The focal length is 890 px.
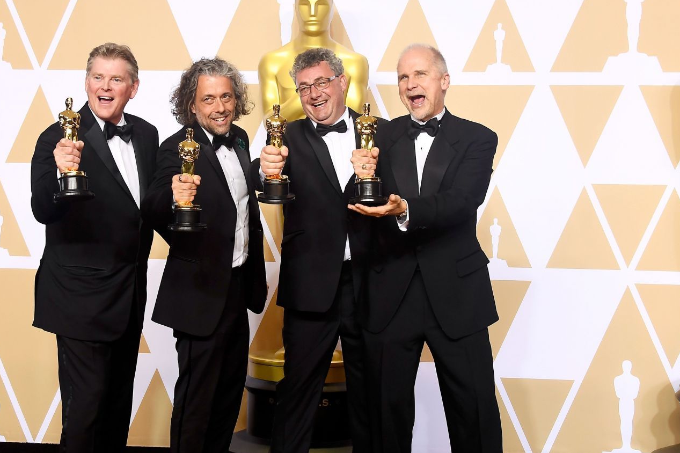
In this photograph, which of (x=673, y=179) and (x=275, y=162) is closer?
(x=275, y=162)

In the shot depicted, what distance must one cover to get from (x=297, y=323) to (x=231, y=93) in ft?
2.97

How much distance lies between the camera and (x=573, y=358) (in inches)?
186

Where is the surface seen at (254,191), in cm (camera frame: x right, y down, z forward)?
(-33, -13, 341)

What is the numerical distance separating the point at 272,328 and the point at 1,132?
6.20ft

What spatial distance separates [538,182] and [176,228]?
244 cm

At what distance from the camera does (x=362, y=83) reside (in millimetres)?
4346

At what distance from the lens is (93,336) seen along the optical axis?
304 cm

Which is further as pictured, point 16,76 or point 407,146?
point 16,76

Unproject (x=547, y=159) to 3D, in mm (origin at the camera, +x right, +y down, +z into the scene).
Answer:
(1100, -357, 4737)

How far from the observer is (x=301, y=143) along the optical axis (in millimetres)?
3360

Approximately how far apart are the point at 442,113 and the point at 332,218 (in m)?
0.56

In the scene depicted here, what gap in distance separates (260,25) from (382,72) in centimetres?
72

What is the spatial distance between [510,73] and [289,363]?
2177 mm

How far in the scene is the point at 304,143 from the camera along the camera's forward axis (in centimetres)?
335

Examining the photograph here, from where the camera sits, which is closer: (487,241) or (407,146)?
(407,146)

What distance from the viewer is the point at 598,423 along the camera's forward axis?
15.4 ft

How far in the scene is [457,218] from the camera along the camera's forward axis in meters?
3.04

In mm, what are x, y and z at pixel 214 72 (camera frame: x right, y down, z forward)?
(-457, -559, 3220)

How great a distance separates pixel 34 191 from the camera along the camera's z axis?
303 cm

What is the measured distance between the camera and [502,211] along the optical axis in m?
4.77
